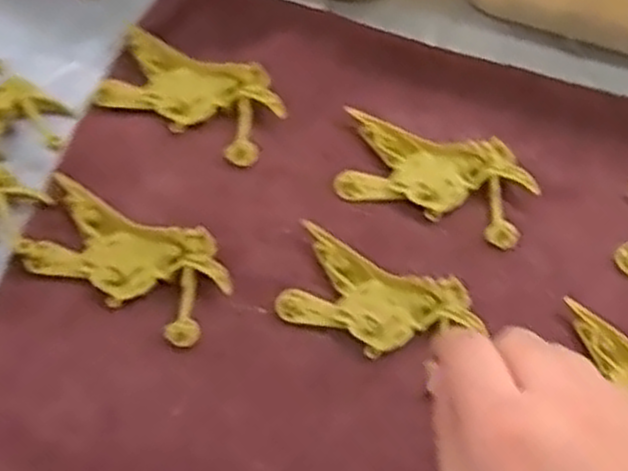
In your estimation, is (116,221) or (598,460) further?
(116,221)

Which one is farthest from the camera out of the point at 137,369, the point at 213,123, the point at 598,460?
the point at 213,123

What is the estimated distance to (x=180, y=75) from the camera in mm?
455

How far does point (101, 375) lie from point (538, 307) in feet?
0.705

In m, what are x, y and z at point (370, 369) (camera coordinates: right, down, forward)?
(0.029, 0.065, 0.391)

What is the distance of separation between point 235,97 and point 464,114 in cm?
12.6

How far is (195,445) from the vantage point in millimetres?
388

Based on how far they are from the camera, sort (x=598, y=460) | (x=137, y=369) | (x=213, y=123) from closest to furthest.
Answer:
(x=598, y=460) → (x=137, y=369) → (x=213, y=123)

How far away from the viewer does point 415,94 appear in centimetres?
44.6

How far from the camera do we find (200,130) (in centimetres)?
44.9

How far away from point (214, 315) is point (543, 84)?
223 mm

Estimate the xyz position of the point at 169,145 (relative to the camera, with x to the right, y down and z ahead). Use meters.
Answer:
(-0.075, -0.049, 0.449)

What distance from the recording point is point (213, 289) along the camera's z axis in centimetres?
41.3

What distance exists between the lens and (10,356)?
1.369 ft

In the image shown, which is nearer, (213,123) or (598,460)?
(598,460)

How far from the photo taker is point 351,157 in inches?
17.22

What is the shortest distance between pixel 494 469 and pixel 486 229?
18.4cm

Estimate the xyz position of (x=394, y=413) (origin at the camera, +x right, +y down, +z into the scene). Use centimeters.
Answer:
(4.0, 8.5, 37.9)

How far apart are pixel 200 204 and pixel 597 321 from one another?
215 millimetres

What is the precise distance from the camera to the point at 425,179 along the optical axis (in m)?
0.417

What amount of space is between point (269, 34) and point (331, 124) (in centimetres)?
7.0

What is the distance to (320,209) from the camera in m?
0.430

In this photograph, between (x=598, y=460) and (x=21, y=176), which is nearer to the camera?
(x=598, y=460)
